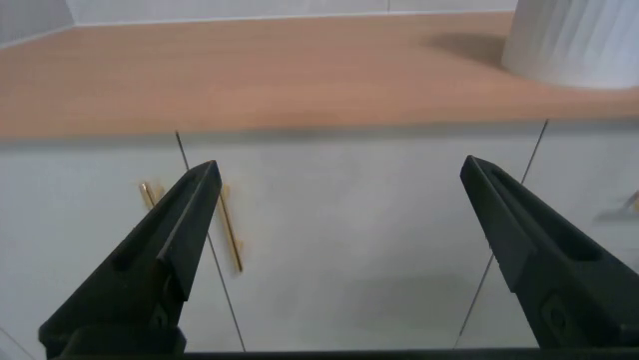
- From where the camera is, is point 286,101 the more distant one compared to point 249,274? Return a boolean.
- false
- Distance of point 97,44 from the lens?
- 587mm
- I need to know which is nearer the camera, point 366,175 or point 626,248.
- point 366,175
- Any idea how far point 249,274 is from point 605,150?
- 482mm
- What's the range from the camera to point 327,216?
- 412mm
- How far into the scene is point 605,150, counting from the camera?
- 377mm
